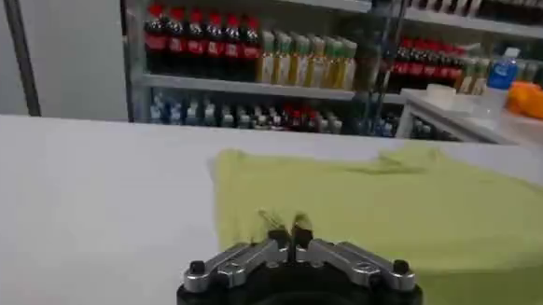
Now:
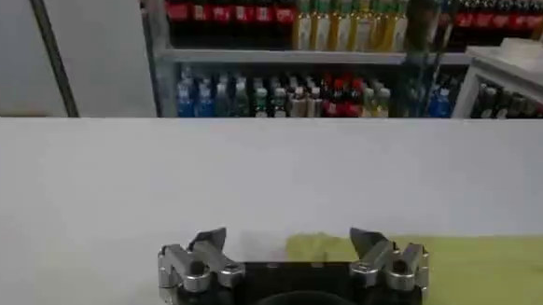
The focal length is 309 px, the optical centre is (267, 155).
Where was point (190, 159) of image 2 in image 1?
[165, 153]
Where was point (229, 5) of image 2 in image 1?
[202, 40]
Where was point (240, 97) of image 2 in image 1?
[208, 121]
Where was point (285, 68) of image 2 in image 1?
[251, 98]
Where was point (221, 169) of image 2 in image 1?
[189, 161]
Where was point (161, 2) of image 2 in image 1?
[141, 33]
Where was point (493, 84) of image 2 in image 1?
[425, 122]
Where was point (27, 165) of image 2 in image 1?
[29, 150]
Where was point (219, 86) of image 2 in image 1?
[189, 110]
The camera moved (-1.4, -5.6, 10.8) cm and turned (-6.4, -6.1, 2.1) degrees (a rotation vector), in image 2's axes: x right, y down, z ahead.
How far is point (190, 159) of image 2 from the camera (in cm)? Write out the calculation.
Match in image 1: (165, 153)
Lens distortion: small
With the camera's turn undone = (165, 153) rotated by (6.4, 6.1, -2.1) degrees = (199, 122)
Parallax in y = 122 − 159 = -37 px
Pixels from centre = 122 − 155 = -33 px
Depth = (focal length × move down − pixels from centre × move ahead) ÷ parallax = (309 × (-5.6) − (-33) × 10.8) ÷ (-37) = (-1730.4 − (-356.4)) ÷ (-37) = -1374 ÷ (-37) = 37.1 cm
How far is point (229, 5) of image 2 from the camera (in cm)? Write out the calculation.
Match in image 1: (202, 40)
Lens distortion: small
With the camera's turn undone = (202, 40) rotated by (6.4, 6.1, -2.1) degrees = (229, 3)
Parallax in y = 3 − 5 = -2 px, too small to triangulate
Depth ≈ 101.8 cm
